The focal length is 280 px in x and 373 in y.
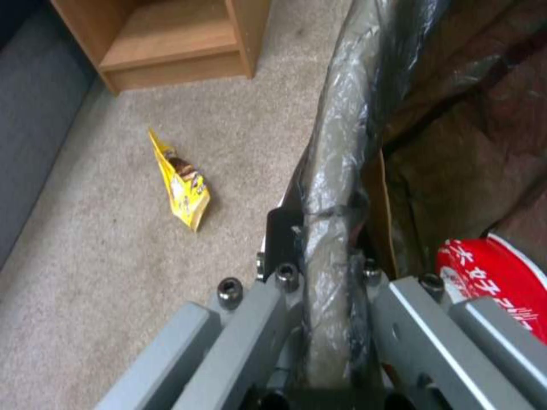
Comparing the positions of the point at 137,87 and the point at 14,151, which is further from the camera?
the point at 137,87

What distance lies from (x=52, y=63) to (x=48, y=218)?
0.30 m

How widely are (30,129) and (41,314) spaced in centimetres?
32.5

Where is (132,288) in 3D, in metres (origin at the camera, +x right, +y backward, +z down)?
(-0.239, -0.479, 0.098)

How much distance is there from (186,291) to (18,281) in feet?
1.21

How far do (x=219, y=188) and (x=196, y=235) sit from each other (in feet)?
0.26

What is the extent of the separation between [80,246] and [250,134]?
1.213ft

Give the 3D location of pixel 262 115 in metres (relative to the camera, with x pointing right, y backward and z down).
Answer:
(-0.022, -0.583, -0.148)

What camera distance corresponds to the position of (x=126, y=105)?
2.341 feet

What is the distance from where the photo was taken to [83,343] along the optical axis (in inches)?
17.99

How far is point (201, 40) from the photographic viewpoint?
24.82 inches

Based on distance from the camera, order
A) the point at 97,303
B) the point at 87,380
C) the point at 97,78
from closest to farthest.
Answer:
the point at 87,380 < the point at 97,303 < the point at 97,78

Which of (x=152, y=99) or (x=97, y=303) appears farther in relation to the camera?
(x=152, y=99)

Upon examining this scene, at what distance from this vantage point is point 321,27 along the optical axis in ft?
2.18

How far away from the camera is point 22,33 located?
614mm

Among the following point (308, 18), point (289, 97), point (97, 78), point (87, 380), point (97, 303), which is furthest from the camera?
point (97, 78)

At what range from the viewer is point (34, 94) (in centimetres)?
63.4

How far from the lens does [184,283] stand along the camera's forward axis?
18.09 inches

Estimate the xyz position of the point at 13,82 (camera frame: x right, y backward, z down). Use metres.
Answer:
(-0.547, -0.593, -0.205)

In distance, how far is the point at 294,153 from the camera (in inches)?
20.47

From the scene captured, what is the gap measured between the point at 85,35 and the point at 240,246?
545 millimetres

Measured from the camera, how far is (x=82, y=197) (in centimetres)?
60.6

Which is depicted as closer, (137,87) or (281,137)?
(281,137)
